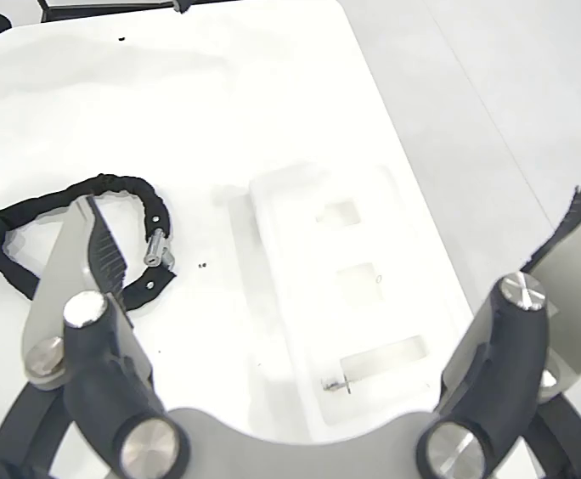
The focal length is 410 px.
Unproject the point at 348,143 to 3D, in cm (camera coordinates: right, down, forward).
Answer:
(8.0, -13.8, 57.8)

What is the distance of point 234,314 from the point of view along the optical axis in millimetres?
494

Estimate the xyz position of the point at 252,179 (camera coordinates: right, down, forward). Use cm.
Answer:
(-5.6, -8.0, 55.3)

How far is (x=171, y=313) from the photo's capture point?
493 millimetres

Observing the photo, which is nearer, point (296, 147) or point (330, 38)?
point (296, 147)

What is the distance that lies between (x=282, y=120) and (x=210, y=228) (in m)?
0.195

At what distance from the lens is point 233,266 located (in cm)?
51.4

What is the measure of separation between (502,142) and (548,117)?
0.777 ft

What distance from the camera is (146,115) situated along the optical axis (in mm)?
586

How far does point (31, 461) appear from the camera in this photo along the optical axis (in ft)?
0.271

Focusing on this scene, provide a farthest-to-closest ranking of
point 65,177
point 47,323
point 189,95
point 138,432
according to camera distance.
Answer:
point 189,95, point 65,177, point 47,323, point 138,432

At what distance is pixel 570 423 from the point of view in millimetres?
81

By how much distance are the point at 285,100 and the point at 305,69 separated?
0.239 feet

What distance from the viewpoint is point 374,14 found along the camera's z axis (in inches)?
57.90

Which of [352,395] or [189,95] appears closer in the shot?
[352,395]

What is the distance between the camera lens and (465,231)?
115.4 centimetres

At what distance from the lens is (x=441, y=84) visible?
135.6 cm

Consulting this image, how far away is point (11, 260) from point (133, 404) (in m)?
0.511

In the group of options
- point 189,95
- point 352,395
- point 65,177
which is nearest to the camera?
point 352,395

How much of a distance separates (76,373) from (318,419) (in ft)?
1.375

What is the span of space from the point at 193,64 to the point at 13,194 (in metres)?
0.311

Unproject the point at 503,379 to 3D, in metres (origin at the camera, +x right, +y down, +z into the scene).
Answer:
(0.037, 0.025, 0.071)
